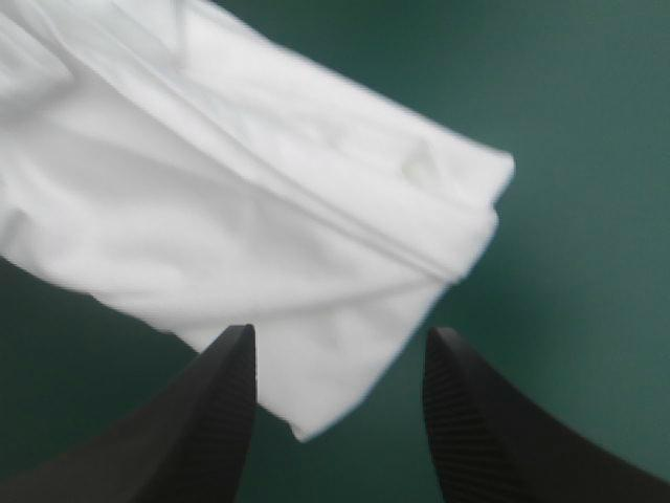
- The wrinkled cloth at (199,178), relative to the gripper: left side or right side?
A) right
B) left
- B)
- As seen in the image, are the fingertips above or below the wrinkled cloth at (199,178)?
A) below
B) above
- A)
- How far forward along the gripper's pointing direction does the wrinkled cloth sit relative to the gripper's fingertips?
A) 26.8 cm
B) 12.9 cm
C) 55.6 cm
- B)
